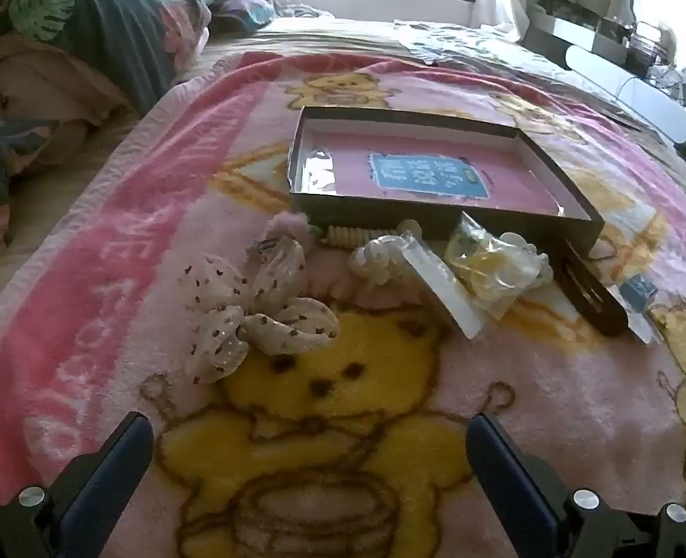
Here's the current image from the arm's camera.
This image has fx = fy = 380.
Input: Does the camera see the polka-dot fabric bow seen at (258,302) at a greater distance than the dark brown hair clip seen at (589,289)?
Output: no
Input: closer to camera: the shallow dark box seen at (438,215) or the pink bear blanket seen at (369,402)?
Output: The pink bear blanket is closer.
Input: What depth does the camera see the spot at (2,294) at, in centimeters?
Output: Looks like 23.3 centimeters.
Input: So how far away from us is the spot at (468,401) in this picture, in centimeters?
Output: It's 20.7 centimeters away.
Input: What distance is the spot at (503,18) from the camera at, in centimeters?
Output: I'd estimate 217.7 centimeters.
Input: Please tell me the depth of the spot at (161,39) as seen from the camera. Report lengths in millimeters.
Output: 461 millimeters from the camera.
